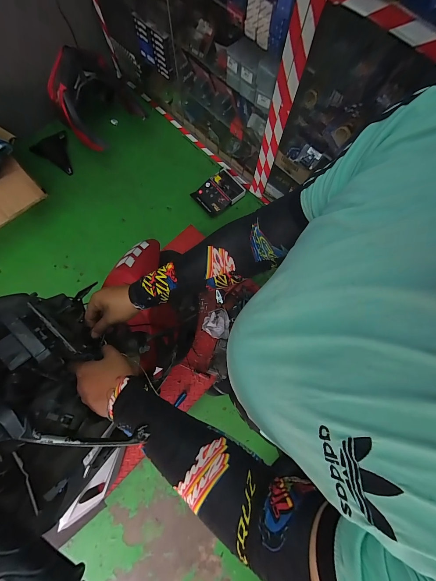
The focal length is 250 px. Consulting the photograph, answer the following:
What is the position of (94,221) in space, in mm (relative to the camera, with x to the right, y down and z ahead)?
(-768, -432, 1531)

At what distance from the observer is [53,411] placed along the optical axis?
0.416 meters

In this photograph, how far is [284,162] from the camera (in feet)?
4.137

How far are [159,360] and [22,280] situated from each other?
3.720 feet

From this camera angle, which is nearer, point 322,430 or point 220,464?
point 322,430

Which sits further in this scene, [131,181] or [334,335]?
[131,181]

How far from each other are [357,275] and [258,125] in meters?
1.313

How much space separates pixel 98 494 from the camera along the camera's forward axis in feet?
3.484

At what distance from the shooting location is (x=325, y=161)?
3.717ft

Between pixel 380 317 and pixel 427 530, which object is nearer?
pixel 427 530

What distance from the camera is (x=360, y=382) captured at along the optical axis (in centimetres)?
17.7

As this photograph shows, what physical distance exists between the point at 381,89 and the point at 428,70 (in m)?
0.126

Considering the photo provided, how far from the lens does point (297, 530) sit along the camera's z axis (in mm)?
221

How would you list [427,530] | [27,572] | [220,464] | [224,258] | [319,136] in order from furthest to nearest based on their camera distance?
1. [319,136]
2. [224,258]
3. [220,464]
4. [27,572]
5. [427,530]

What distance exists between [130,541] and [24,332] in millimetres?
1392

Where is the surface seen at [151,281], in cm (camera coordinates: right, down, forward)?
(-12.0, -1.7, 44.3)

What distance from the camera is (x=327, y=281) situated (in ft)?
0.751

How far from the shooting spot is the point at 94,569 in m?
1.158

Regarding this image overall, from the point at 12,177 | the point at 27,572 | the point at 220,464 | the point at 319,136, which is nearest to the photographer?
the point at 27,572

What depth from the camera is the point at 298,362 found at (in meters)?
0.240

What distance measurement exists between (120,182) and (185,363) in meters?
1.139

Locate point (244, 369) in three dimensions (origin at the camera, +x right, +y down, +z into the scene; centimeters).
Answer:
(3.6, 10.7, 33.4)

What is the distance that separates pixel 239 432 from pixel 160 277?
1127 millimetres
